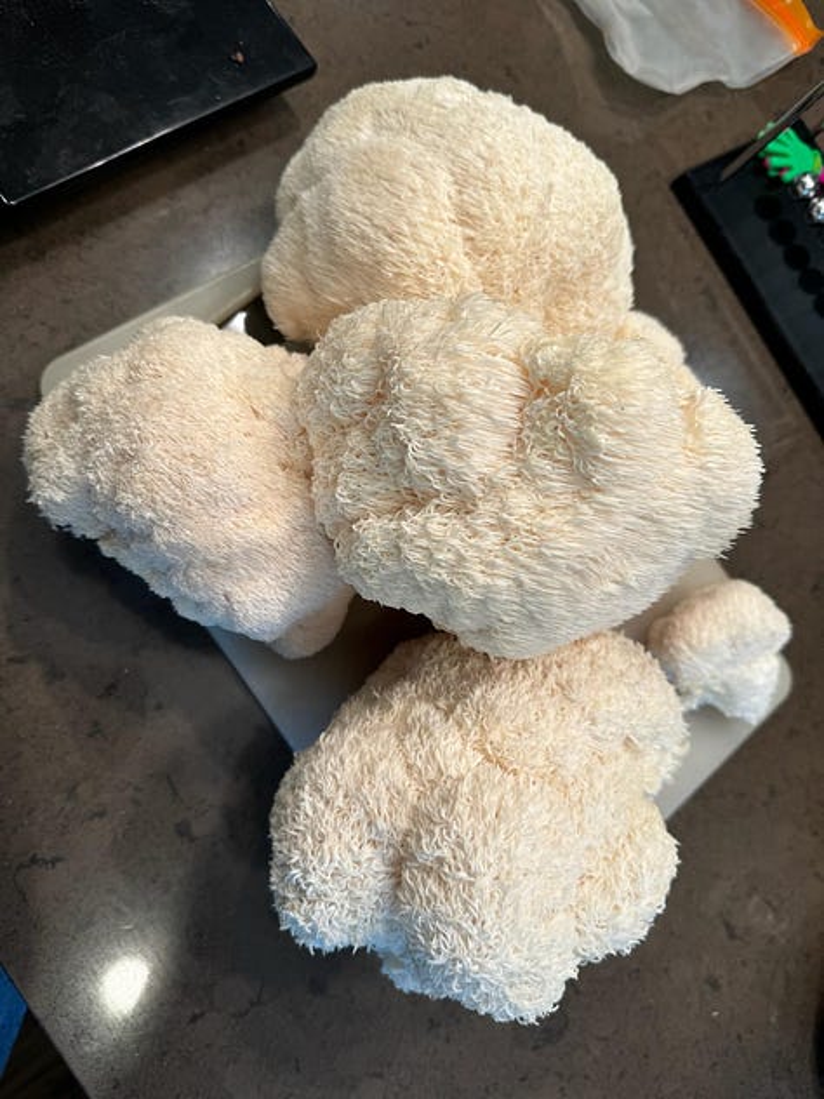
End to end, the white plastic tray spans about 36 centimetres.
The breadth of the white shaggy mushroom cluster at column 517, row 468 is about 15 centimetres.
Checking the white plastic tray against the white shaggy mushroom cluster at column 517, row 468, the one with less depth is the white shaggy mushroom cluster.
